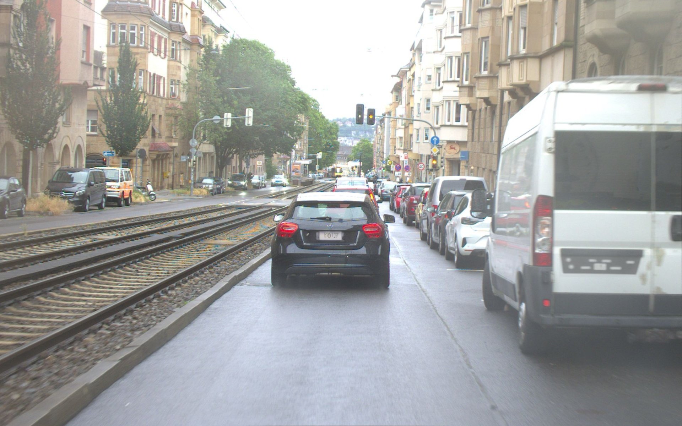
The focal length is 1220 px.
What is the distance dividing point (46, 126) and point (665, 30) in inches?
1153

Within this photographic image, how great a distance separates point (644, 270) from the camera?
10.3 metres

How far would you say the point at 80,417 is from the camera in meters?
7.90

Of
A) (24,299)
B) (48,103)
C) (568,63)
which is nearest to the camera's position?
(24,299)

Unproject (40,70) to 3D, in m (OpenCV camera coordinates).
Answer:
(-11.80, -5.42, 48.09)

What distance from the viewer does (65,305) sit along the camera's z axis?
51.3ft

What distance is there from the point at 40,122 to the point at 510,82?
18849 millimetres

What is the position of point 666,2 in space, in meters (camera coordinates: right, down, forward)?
(6.90, -4.32, 25.62)

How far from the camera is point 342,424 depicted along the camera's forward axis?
7.78 meters

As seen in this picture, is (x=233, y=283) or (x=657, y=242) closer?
(x=657, y=242)

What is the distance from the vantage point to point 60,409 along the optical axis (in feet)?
24.7

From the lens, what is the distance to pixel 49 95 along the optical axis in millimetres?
48082

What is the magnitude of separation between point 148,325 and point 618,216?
5.66 metres

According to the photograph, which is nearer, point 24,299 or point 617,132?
point 617,132

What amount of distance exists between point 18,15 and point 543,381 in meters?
48.6

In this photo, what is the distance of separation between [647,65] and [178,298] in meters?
16.1

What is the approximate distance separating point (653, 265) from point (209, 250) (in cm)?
2160

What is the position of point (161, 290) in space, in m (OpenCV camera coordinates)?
(-2.70, 1.24, 18.57)

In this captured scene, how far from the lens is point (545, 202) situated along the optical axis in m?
10.3

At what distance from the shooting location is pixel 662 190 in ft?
33.5

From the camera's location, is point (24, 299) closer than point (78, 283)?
Yes

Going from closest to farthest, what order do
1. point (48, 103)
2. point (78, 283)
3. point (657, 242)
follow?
point (657, 242), point (78, 283), point (48, 103)

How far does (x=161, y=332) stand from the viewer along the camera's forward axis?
1200cm
